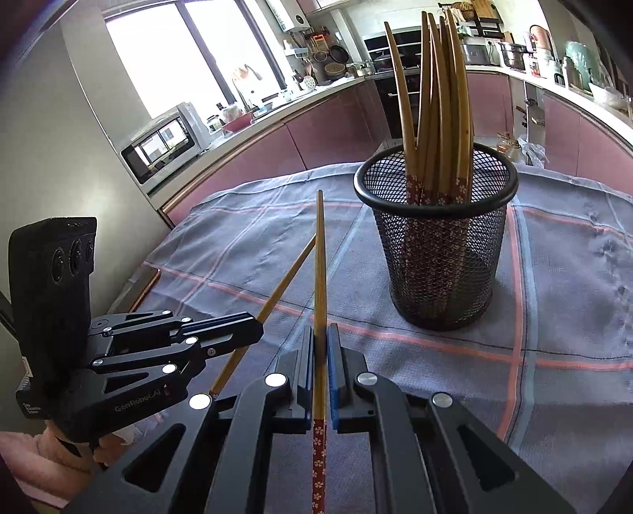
Operator: Give the pixel coordinates of a silver microwave.
Robot: (164, 144)
